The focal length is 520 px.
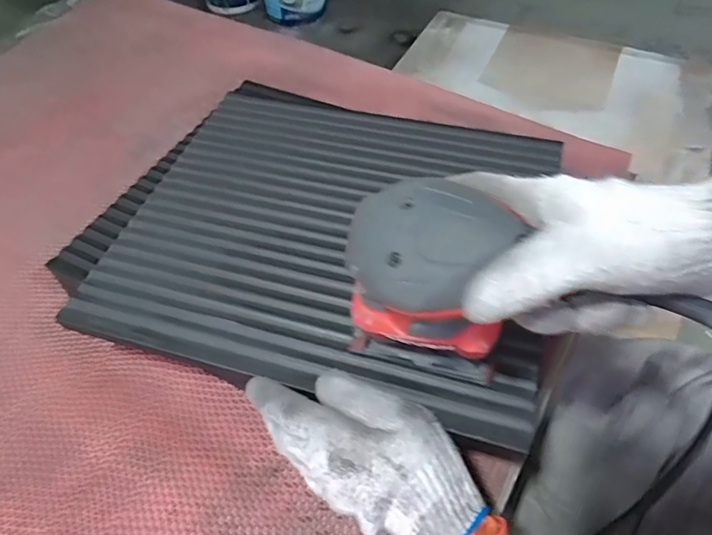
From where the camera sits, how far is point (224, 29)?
2.600 ft

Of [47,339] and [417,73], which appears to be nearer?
[47,339]

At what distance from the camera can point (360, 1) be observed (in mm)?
2072

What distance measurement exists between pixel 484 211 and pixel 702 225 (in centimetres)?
9.7

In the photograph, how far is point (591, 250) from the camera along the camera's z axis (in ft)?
0.760

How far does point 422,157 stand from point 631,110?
1.305 metres

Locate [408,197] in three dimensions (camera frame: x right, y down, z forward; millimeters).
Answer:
(28, -38, 279)

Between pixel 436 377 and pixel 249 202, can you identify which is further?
pixel 249 202

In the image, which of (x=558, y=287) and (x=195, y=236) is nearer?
(x=558, y=287)

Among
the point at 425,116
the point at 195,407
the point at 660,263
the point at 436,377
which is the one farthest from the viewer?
the point at 425,116

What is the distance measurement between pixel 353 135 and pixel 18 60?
1.904ft

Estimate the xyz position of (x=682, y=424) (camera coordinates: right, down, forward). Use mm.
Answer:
(279, 134, 442)

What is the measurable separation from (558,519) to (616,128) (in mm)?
1334

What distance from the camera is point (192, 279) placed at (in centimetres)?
42.6

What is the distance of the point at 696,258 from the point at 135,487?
40.8 cm

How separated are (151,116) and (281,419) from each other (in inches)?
19.96

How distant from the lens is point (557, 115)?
5.187 ft

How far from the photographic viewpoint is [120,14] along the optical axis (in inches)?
32.64

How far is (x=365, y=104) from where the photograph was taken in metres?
0.690

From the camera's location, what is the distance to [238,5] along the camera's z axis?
2.074 m

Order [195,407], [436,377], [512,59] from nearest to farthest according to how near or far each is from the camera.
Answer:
[436,377]
[195,407]
[512,59]

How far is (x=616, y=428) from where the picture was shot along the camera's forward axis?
1.529 ft

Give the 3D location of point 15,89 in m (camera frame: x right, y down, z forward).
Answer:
(-0.476, -0.249, 0.723)
